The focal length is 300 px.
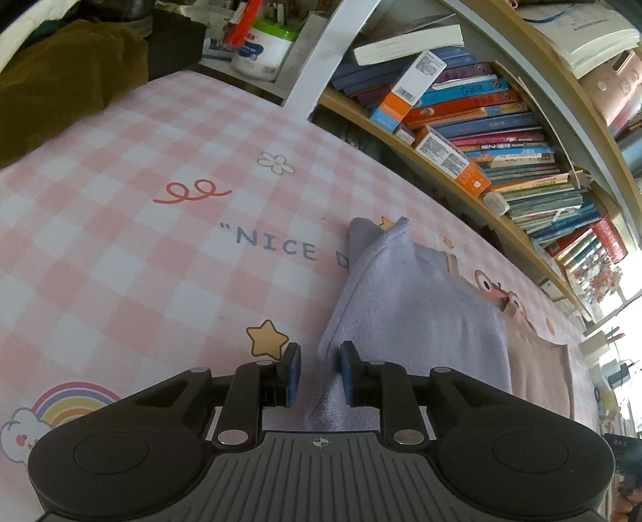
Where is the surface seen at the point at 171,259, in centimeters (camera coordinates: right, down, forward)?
(-9.3, -1.1, 16.9)

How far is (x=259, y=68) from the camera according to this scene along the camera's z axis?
1.272ft

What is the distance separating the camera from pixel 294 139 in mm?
335

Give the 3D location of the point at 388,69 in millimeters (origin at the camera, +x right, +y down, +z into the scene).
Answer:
(102, -319, 373)

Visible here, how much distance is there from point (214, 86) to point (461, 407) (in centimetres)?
44.1

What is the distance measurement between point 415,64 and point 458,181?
20.5cm

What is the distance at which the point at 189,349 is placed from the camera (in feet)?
0.474

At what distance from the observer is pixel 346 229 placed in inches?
10.80

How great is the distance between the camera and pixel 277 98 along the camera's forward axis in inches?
16.89

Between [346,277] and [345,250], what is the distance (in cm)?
3.1

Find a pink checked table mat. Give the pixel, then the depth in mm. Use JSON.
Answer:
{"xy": [132, 225], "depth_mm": 166}

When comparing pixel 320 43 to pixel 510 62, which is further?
pixel 510 62

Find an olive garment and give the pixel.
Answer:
[60, 88]

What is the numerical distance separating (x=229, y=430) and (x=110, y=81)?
310 millimetres

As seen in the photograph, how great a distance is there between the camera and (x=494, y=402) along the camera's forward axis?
0.071 m

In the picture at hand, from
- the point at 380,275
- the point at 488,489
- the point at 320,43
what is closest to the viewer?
the point at 488,489

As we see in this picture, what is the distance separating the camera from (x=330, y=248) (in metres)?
0.247

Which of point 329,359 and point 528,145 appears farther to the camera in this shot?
point 528,145

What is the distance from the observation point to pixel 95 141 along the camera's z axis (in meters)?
0.184
